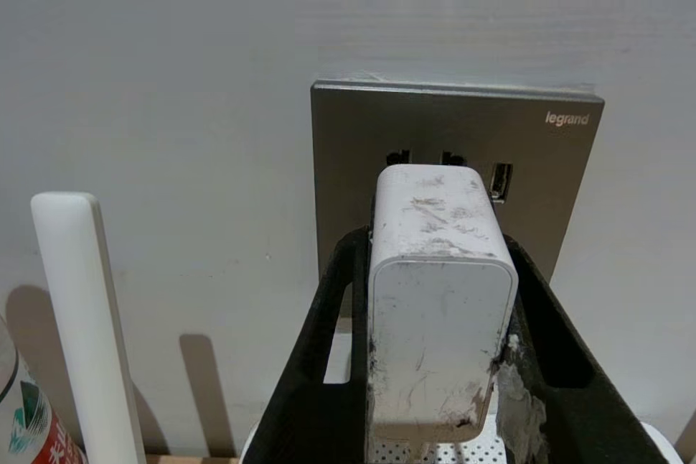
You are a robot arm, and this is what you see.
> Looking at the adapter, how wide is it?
It measures about 0.031 metres.
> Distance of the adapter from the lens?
Depth: 0.098 metres.
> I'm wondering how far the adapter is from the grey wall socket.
It's about 0.066 metres.
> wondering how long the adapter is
close to 0.072 metres
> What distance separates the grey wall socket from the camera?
Close to 0.140 metres.
